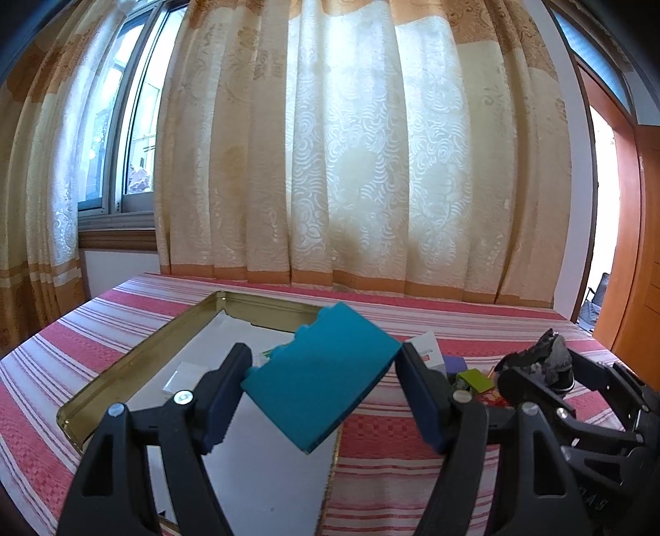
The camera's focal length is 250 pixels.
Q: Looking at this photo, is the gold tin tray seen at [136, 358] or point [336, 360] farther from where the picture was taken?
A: gold tin tray seen at [136, 358]
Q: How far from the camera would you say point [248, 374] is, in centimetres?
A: 9.8
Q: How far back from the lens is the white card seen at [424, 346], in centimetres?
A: 28.1
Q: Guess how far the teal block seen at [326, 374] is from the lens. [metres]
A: 0.098
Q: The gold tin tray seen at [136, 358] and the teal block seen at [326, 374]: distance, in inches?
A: 8.0
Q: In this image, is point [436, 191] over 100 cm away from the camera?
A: nope
